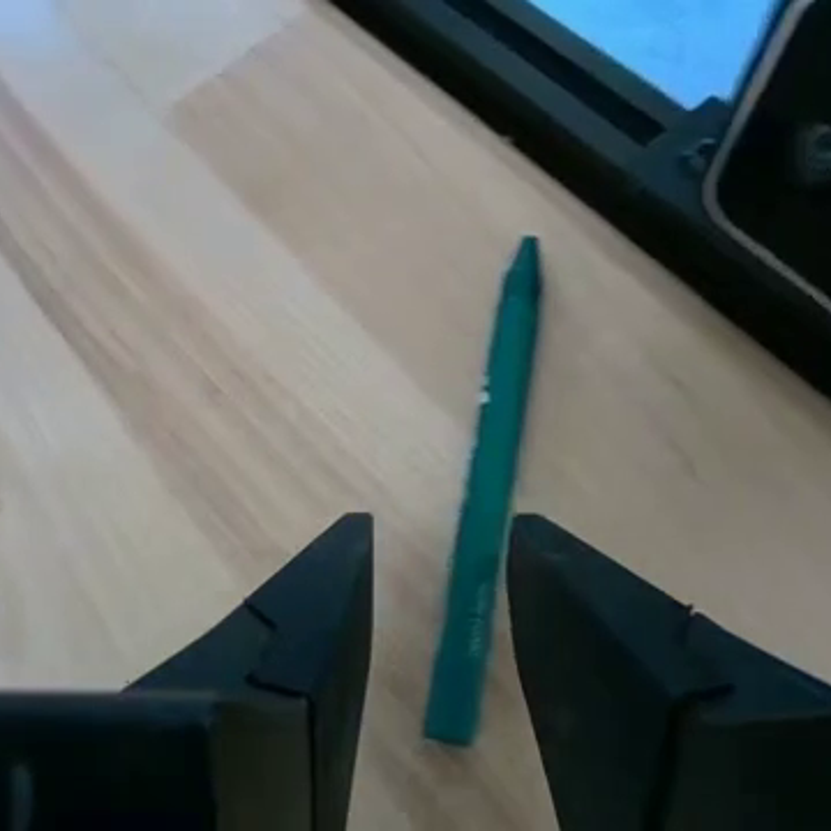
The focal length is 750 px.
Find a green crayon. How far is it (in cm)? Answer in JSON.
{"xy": [483, 506], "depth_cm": 12.4}
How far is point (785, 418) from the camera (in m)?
0.124
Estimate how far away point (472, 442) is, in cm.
13.1
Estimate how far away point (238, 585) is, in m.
0.127
